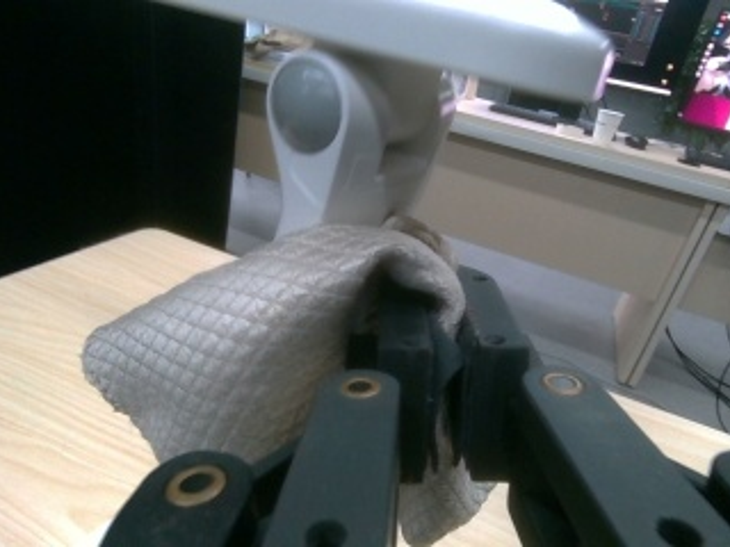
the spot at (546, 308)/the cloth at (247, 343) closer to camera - The cloth at (247, 343).
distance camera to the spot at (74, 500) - 13in.
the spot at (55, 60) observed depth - 42in.
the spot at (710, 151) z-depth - 65in.
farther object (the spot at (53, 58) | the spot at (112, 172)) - The spot at (112, 172).
